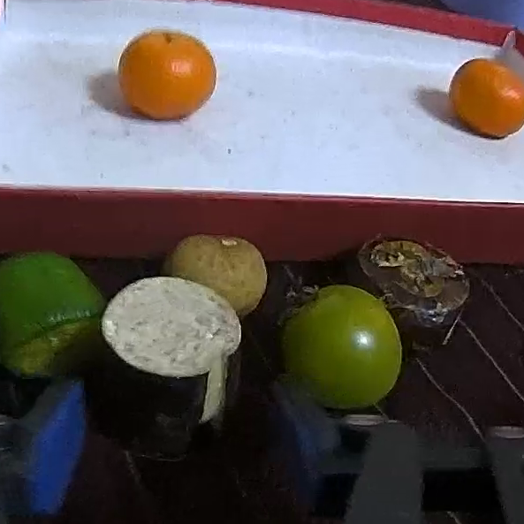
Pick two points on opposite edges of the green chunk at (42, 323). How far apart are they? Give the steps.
Real size ≈ 3.3 cm
Edge pixels: (42, 253), (42, 377)
Apparent size = 377 − 253 = 124 px
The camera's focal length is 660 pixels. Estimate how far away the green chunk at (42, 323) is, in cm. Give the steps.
Depth = focal length × real size / apparent size = 660 × 3.3 / 124 = 17.6 cm
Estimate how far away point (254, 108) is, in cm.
30.8
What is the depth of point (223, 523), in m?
0.146
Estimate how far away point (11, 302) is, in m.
0.165
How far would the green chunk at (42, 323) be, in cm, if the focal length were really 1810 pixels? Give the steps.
Depth = focal length × real size / apparent size = 1810 × 3.3 / 124 = 48.2 cm
